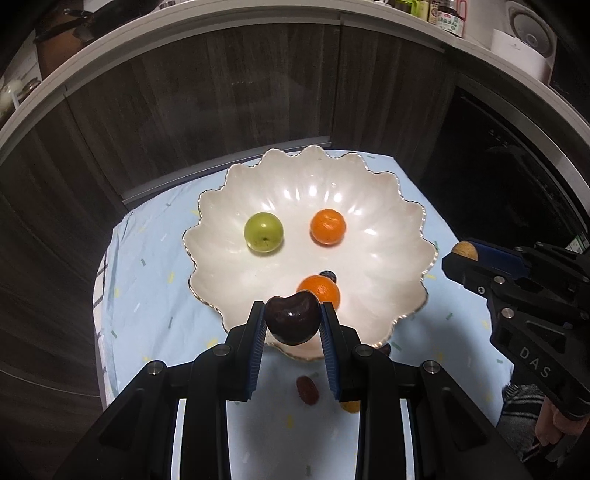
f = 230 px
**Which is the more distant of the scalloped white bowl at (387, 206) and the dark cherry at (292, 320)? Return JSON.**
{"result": "scalloped white bowl"}

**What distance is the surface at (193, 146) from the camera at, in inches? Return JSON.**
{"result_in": 17.6}

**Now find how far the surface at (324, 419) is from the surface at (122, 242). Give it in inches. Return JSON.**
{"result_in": 15.3}

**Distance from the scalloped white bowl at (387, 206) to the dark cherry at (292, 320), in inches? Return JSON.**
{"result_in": 9.7}

